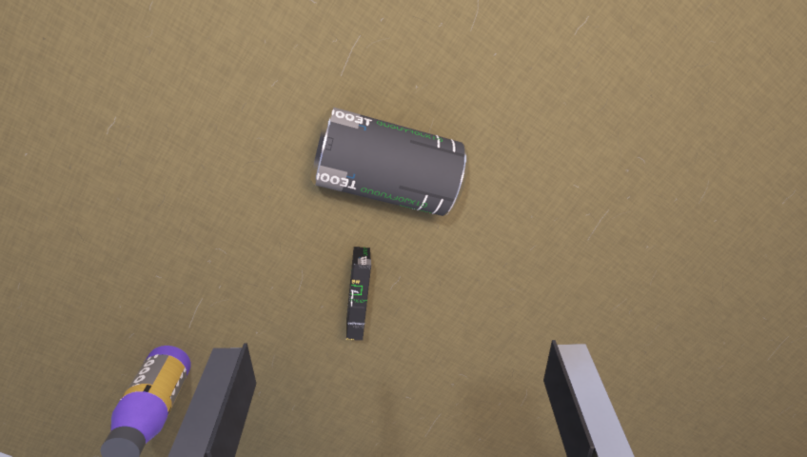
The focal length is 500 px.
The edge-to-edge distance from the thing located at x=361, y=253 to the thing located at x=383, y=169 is 0.060 m.
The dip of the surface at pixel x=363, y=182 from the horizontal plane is 25 degrees.
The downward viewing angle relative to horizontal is 68 degrees.
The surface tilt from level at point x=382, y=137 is 47 degrees.
